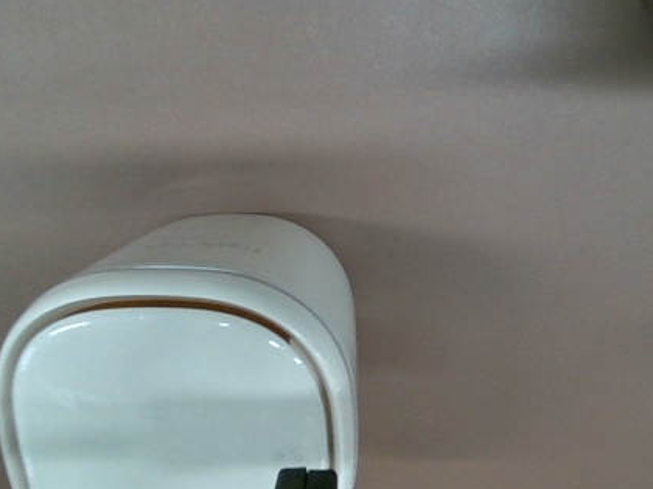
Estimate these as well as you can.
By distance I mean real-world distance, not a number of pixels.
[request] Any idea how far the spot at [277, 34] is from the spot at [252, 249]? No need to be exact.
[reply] Somewhere around 12 centimeters.
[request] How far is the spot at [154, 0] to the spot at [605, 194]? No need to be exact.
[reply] Approximately 25 centimeters.
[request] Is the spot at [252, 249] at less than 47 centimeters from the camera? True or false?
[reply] true
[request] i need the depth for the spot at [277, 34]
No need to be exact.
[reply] Roughly 30 centimeters.
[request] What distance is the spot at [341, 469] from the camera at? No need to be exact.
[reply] Close to 21 centimeters.
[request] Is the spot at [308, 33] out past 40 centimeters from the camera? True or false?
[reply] false
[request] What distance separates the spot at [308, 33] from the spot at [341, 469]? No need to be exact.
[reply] Just about 20 centimeters.
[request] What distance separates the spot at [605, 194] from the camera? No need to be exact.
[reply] Roughly 31 centimeters from the viewpoint.
